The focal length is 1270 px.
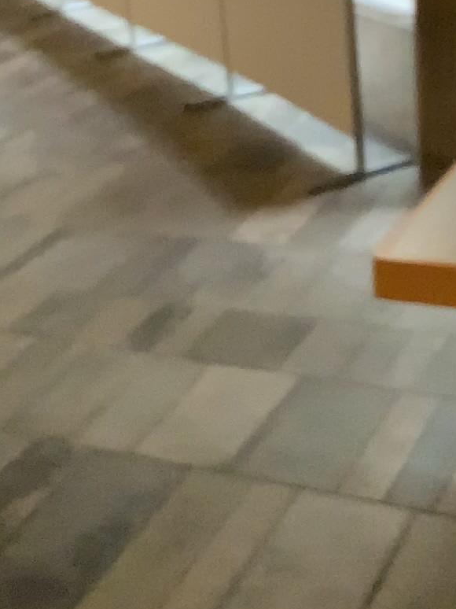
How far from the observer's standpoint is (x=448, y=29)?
12.9 feet

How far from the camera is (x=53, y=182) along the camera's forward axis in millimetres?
4624

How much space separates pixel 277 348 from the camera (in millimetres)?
3311

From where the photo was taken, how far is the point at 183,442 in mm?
2926

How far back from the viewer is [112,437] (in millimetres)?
2976

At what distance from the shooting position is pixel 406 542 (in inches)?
99.3

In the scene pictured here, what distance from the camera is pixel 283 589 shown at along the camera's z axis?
7.92 feet

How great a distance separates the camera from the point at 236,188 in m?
4.42

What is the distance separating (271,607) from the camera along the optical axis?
2.37 metres
